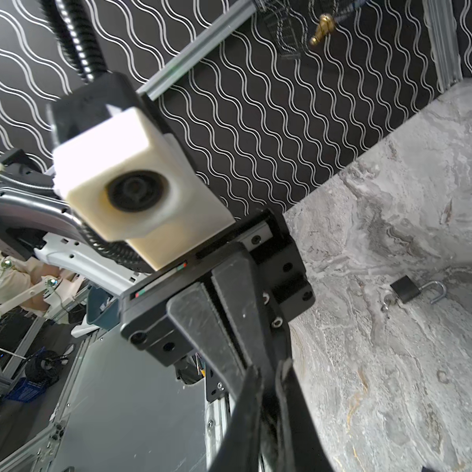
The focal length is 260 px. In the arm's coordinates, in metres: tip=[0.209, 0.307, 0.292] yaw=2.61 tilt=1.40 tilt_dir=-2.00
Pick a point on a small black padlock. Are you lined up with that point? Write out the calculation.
Small black padlock: at (406, 288)
Spot straight below the gripper: (273, 385)
Gap right in the image ≈ 0.069 m
Gap up in the image ≈ 0.202 m
Image right, in the arm's axes = (cos(yaw), sin(yaw)) = (cos(2.61), sin(2.61)) = (-0.862, 0.507)
Image up, in the arm's axes = (-sin(yaw), cos(yaw)) = (-0.507, -0.862)
Move = gap right * image right + gap up * image up = 0.069 * (-0.862, 0.507) + 0.202 * (-0.507, -0.862) = (-0.162, -0.139) m
Goal = tip + move = (0.209, 0.307) + (-0.162, -0.139) = (0.047, 0.168) m
Length of the move = sqrt((-0.162)^2 + (-0.139)^2) = 0.213 m
Lined up (within 0.02 m)? 0.213 >= 0.02, so no
